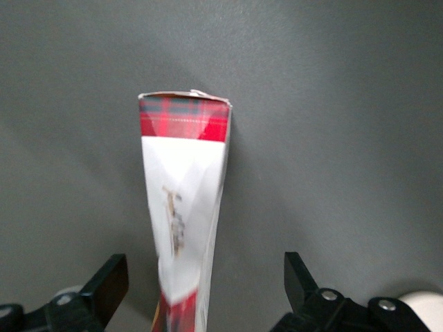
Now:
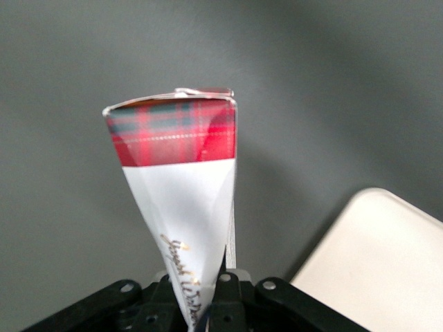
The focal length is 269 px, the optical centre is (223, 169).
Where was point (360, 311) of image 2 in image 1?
out of view
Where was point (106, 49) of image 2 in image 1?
out of view
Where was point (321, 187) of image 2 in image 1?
[360, 268]
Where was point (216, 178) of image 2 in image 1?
moved
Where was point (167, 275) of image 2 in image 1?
on the gripper
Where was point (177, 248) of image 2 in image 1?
moved
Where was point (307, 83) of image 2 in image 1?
[401, 102]
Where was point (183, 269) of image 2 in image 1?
moved
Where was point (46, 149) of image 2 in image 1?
out of view
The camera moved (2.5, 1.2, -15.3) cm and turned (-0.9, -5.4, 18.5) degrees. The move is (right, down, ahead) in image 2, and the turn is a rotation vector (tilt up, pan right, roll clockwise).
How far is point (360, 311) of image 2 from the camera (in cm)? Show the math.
Match in image 1: out of view, so can't triangulate
Depth by eye ≈ 40.3 cm
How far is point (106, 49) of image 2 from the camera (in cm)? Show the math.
Match in image 1: out of view, so can't triangulate
Depth by eye ≈ 36.4 cm
